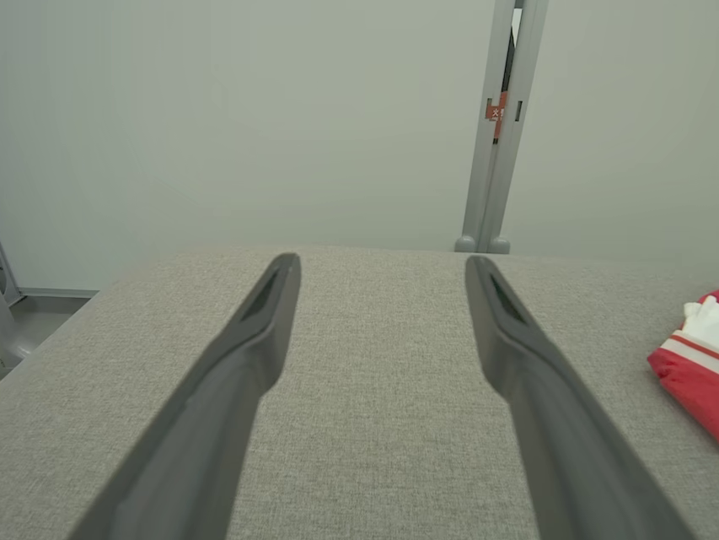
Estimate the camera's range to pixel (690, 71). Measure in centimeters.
64 cm.
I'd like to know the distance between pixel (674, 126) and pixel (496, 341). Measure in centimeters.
84 cm.
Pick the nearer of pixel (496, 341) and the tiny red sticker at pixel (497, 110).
Pixel (496, 341).
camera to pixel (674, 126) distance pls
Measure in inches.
27 in.
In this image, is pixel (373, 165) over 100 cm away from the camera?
Nope.
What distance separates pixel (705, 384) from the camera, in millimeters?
252 mm.
